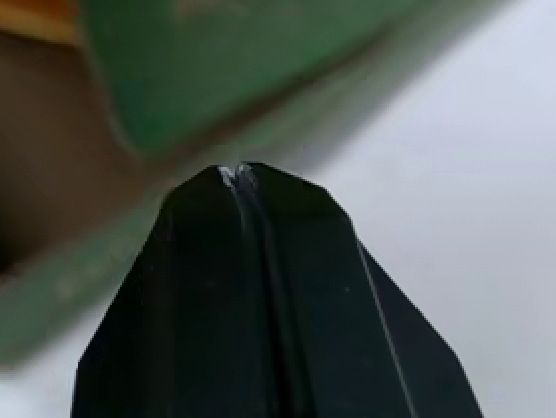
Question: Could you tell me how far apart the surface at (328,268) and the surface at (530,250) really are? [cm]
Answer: Approximately 13.2 cm.

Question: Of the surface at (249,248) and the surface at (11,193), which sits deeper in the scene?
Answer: The surface at (11,193).

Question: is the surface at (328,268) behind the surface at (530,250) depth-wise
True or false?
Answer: False.

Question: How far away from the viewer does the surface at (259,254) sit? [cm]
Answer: Approximately 7.6 cm.

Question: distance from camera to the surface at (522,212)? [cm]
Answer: Approximately 19.7 cm.

